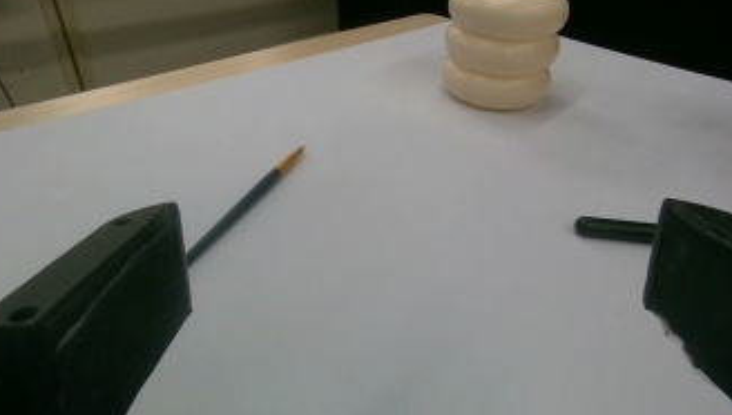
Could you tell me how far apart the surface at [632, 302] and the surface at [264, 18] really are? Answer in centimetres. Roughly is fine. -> 170
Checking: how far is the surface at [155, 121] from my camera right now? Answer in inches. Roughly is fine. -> 16
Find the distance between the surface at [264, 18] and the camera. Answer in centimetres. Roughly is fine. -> 170
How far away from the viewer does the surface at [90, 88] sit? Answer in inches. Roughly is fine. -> 56
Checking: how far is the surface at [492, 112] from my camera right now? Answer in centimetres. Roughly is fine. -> 44
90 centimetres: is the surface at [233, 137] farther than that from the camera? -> no
